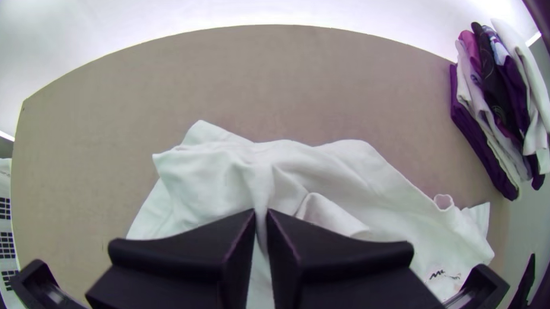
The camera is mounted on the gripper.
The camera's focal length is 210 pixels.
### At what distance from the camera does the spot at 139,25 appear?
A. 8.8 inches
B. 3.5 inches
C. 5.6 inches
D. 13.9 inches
A

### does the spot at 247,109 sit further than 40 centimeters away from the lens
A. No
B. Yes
A

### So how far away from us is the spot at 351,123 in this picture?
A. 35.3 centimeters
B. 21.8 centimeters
B

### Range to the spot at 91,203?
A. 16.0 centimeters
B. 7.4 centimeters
A

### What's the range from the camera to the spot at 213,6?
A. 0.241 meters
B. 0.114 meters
A

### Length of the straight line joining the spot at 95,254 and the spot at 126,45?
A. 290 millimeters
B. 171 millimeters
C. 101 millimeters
A

